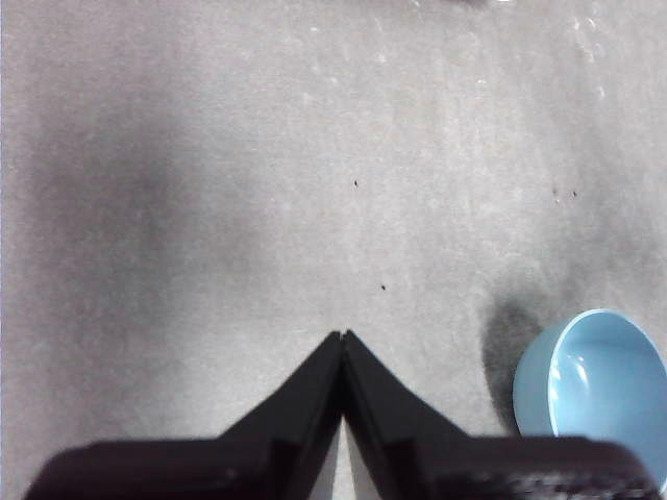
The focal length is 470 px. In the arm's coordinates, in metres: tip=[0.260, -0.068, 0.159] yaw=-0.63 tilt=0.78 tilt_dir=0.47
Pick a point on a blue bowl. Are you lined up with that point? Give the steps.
Blue bowl: at (594, 386)
Going straight down, the gripper lands at: (228, 388)
Offset right in the picture ≈ 0.266 m
Offset up in the picture ≈ 0.003 m
Picture right, in the arm's axes = (cos(yaw), sin(yaw)) = (cos(-0.63), sin(-0.63)) = (0.808, -0.589)
Picture up, in the arm's axes = (-sin(yaw), cos(yaw)) = (0.589, 0.808)
Move = offset right · picture right + offset up · picture up = 0.266 · (0.808, -0.589) + 0.003 · (0.589, 0.808) = (0.217, -0.154) m
New position = tip + move = (0.260, -0.068) + (0.217, -0.154) = (0.477, -0.222) m
Distance to move = √(0.217² + (-0.154)²) = 0.266 m
Lined up (within 0.02 m)? 0.266 ≥ 0.02, so no
